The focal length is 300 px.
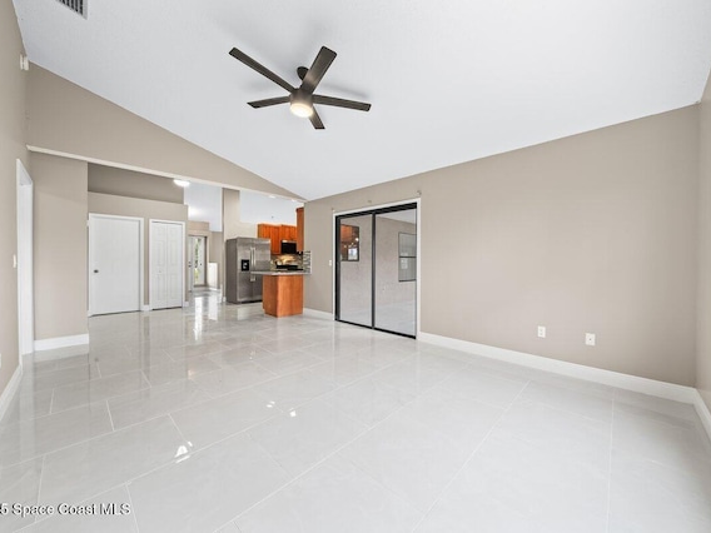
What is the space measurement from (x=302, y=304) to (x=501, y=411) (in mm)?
4979

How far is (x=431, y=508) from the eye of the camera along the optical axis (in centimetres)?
144

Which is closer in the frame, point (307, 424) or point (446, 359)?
point (307, 424)

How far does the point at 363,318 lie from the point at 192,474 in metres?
4.47

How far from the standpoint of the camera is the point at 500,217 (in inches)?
144

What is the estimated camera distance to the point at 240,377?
10.0 feet

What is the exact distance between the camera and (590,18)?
200 centimetres

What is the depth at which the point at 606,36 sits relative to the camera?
2.09 m

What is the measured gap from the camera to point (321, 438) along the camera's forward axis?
2008mm

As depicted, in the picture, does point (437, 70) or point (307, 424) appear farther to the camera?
point (437, 70)

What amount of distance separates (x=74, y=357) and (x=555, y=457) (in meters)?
5.00

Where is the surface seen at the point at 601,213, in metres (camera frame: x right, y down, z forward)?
(2.44, -0.53, 2.92)

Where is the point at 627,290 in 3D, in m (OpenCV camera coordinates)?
(2.58, 0.23, 2.79)

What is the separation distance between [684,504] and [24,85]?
655cm

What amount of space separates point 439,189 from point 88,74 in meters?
4.60

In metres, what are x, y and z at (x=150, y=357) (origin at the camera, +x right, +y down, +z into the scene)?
(-2.45, 1.09, 3.67)

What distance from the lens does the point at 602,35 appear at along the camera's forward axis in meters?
2.09

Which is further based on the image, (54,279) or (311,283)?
(311,283)

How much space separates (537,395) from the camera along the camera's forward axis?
2.65 meters

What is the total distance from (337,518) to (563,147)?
3.81m

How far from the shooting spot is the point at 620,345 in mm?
2821

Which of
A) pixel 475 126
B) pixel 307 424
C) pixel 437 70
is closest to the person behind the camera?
pixel 307 424

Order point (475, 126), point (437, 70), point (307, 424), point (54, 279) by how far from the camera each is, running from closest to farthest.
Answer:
point (307, 424), point (437, 70), point (475, 126), point (54, 279)
